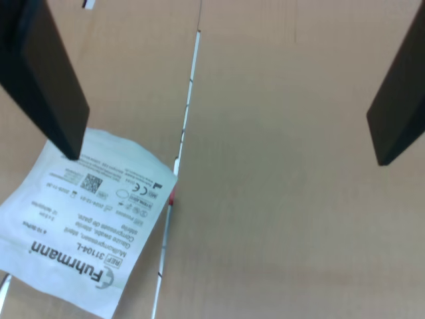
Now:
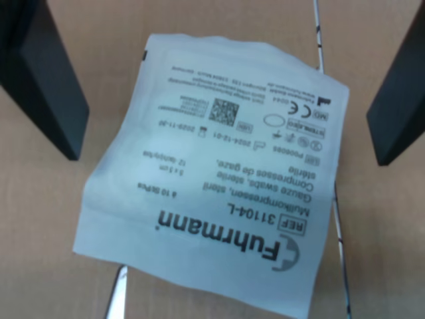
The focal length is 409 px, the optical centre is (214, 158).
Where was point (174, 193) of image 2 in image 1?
[45, 231]
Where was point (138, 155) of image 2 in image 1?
[28, 203]
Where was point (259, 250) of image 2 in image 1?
[90, 274]
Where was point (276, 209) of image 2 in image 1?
[106, 250]
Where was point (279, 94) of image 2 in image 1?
[130, 177]
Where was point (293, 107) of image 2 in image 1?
[136, 187]
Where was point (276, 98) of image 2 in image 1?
[128, 179]
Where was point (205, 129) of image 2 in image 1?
[75, 193]
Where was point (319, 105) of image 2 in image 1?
[153, 188]
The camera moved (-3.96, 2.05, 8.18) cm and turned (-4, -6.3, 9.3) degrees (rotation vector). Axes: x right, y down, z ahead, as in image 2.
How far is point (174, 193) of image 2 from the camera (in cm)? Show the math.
Match in image 1: (45, 231)
Lens distortion: small
Corrected for the turn = (45, 231) rotated by (4, 6.3, -9.3) degrees = (108, 221)
Shift in x = 108 − 174 = -66 px
Pixels from centre = 108 − 214 = -106 px
Depth = (focal length × move right − pixels from centre × move ahead) ÷ shift = (409 × (-3.96) − (-106) × 8.18) ÷ (-66) = (-1619.64 − (-867.08)) ÷ (-66) = -752.56 ÷ (-66) = 11.4 cm
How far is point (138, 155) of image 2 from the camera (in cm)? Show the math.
Match in image 1: (28, 203)
Lens distortion: small
Corrected for the turn = (28, 203) rotated by (4, 6.3, -9.3) degrees = (88, 198)
Shift in x = 88 − 138 = -50 px
Pixels from centre = 88 − 214 = -126 px
Depth = (focal length × move right − pixels from centre × move ahead) ÷ shift = (409 × (-3.96) − (-126) × 8.18) ÷ (-50) = (-1619.64 − (-1030.68)) ÷ (-50) = -588.96 ÷ (-50) = 11.8 cm
